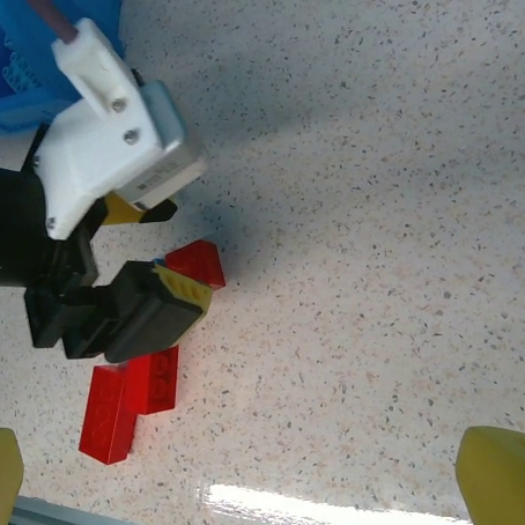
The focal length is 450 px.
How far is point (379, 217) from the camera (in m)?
0.262
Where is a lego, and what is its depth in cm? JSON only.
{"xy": [106, 436], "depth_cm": 31.9}
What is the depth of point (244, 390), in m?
0.294
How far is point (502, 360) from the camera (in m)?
0.224
